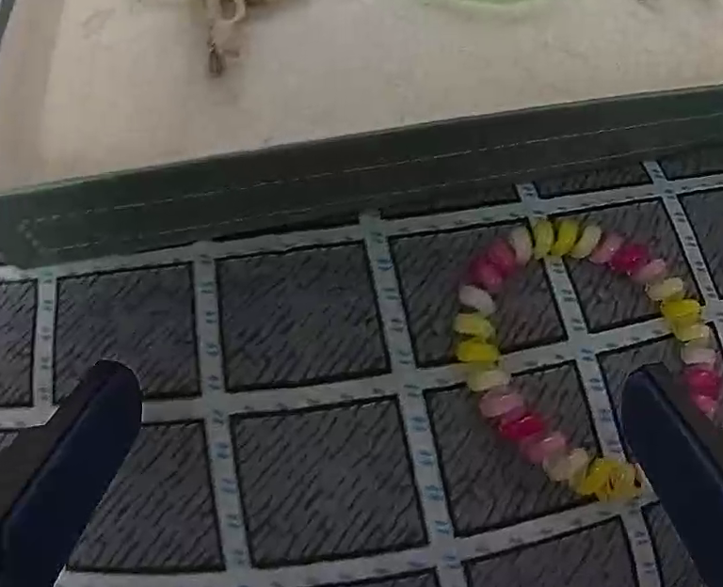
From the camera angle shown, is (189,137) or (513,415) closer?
(513,415)

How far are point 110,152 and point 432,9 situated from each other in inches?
4.35

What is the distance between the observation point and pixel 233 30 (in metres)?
0.156

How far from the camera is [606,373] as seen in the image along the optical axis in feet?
0.423

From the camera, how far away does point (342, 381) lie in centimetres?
12.8

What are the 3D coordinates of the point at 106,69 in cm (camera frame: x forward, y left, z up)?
(16.0, 8.1, 6.7)

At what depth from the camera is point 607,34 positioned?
171 mm

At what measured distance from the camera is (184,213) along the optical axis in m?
0.124

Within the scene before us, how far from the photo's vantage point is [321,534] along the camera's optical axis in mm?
114

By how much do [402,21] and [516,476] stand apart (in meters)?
0.137

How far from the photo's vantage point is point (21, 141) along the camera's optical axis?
13.7 cm

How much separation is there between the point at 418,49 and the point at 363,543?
5.39 inches

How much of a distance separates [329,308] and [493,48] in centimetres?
9.8

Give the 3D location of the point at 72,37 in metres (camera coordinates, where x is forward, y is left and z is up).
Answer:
(0.166, 0.100, 0.083)

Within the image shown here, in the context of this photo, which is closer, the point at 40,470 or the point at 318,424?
the point at 40,470

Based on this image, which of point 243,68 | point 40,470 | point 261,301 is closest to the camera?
point 40,470

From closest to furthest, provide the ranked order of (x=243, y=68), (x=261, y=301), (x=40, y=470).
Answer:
1. (x=40, y=470)
2. (x=261, y=301)
3. (x=243, y=68)

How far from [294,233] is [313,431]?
4.8 centimetres

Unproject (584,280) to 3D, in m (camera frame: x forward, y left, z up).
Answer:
(0.138, -0.056, 0.002)

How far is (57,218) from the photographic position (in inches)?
4.54

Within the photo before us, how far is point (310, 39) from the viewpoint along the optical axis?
0.164 metres

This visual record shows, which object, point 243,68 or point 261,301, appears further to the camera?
point 243,68

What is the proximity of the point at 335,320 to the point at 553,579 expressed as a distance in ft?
0.252
